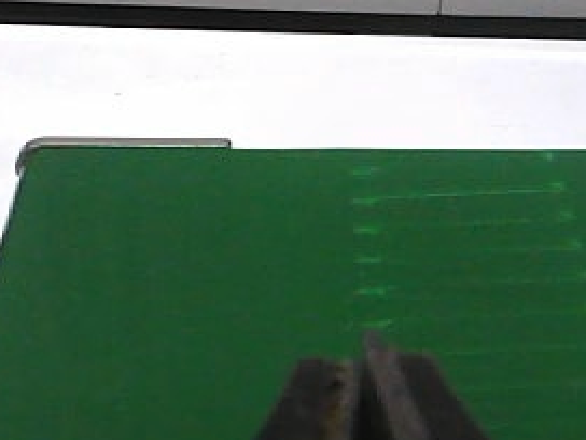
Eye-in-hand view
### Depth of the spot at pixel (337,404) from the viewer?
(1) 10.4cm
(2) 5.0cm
(1)

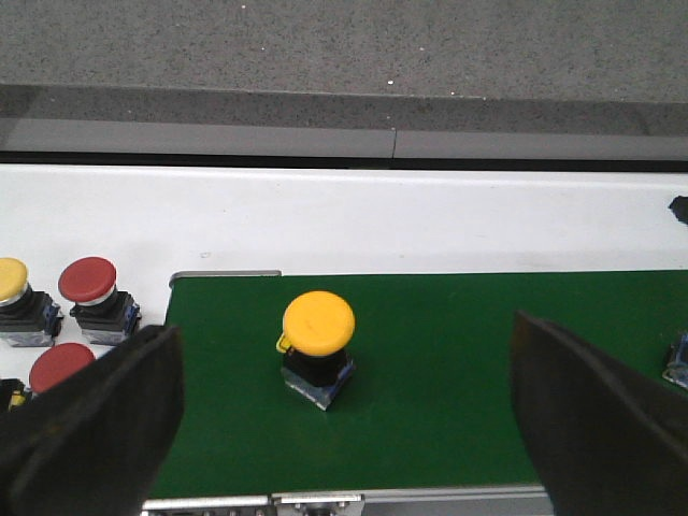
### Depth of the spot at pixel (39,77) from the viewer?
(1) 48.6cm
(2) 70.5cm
(1)

